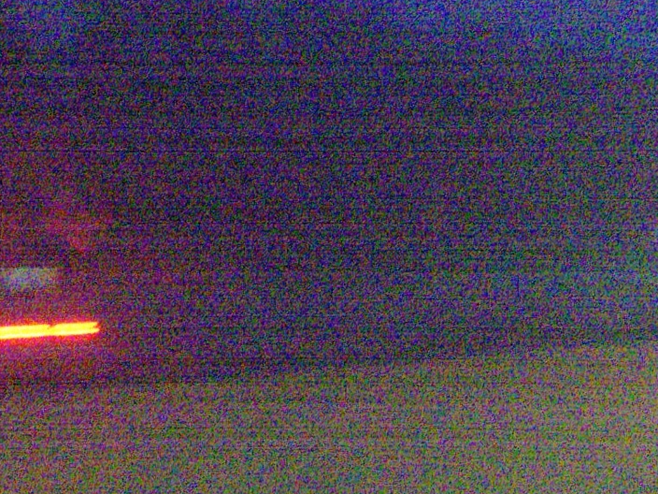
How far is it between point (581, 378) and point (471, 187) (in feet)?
142

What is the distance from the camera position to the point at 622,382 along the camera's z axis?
4086mm

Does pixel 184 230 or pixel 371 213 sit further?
pixel 371 213

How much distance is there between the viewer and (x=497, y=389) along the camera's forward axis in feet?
12.2

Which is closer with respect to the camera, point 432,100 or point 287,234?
point 287,234

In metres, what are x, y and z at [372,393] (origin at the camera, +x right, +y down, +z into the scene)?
(0.16, 0.51, 3.40)

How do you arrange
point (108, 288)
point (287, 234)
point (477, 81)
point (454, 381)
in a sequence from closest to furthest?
1. point (454, 381)
2. point (108, 288)
3. point (287, 234)
4. point (477, 81)

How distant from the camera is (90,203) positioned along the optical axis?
36570 mm

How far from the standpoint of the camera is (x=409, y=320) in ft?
18.2

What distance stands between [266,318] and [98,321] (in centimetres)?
336

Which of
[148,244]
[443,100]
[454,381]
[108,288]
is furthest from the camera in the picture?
[443,100]

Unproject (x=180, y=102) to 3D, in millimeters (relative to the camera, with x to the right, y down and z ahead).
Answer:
(-7932, -7441, 48802)

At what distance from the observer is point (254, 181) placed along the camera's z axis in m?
38.8

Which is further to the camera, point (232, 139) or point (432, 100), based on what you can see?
point (432, 100)

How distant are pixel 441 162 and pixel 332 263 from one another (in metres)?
10.3

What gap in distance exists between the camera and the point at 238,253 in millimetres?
36797

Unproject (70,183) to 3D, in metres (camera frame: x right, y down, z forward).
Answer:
(-9.76, -2.29, 34.37)

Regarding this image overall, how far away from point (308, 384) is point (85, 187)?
3450 centimetres

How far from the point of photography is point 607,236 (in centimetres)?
4976

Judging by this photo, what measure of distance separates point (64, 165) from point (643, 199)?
33737 mm

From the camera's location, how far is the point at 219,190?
39003mm

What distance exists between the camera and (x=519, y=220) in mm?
47809

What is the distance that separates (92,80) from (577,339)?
58607mm
